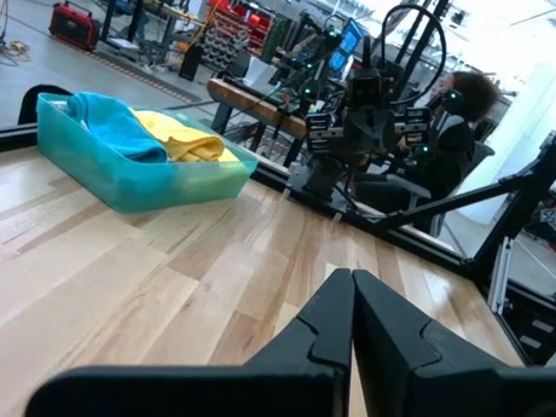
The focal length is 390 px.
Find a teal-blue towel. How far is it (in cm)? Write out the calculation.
Position in the image: (108, 116)
Edge pixels: (75, 95), (167, 161)
Apparent size = √((167 - 75)² + (161 - 95)²) = 113 px
Actual size ≈ 14.1 cm
Depth = focal length · actual size / apparent size = 390 · 14.1 / 113 = 48.7 cm
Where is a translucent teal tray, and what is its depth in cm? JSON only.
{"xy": [138, 186], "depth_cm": 43.9}
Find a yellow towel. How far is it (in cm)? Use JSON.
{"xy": [191, 145], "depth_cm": 54.2}
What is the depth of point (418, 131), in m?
0.583
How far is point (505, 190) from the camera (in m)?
0.725
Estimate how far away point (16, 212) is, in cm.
37.1
